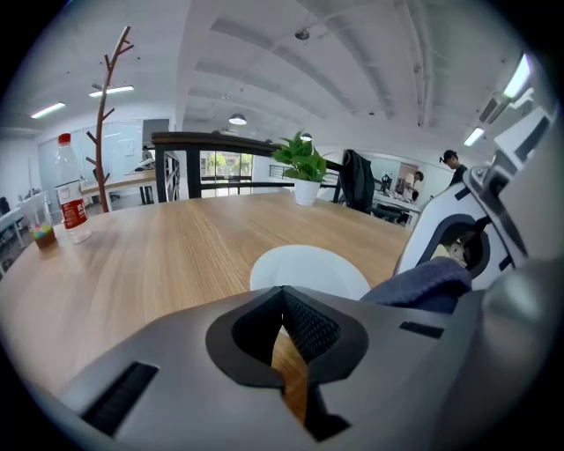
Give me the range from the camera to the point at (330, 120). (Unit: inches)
About 183 in from the camera.

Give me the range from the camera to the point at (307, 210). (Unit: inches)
About 19 in from the camera.

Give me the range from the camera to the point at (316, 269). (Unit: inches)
About 7 in from the camera.

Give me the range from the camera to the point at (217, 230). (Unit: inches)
About 10 in from the camera.

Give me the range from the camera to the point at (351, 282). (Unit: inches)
About 6 in from the camera.

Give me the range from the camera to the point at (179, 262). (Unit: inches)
About 6 in from the camera.

